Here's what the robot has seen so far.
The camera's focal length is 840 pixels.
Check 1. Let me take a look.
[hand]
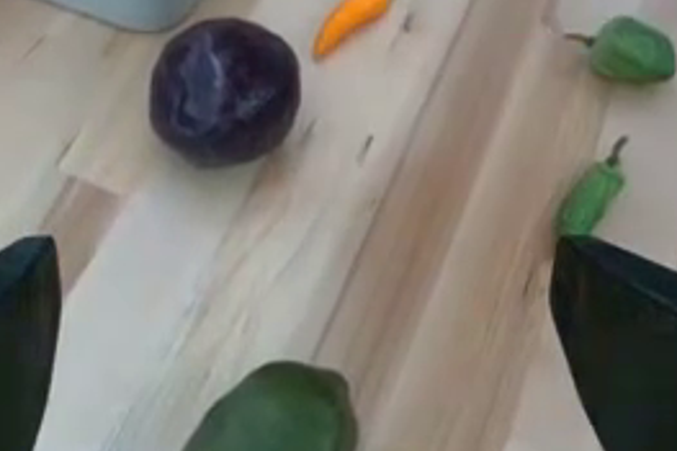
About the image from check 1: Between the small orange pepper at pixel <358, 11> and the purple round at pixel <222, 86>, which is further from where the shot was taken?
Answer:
the small orange pepper
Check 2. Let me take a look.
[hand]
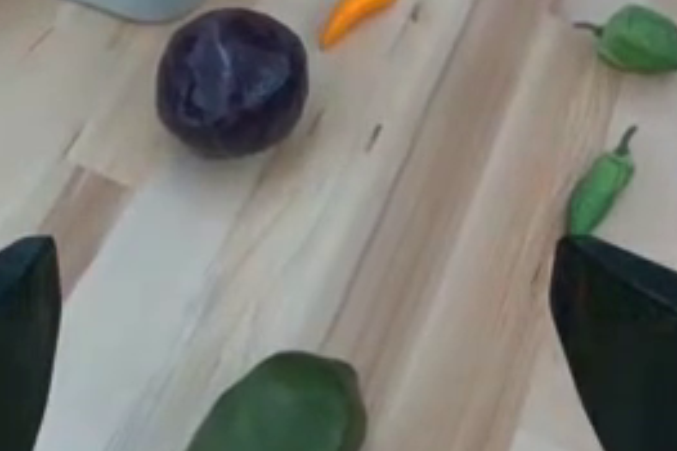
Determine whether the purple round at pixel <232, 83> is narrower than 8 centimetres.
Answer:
yes
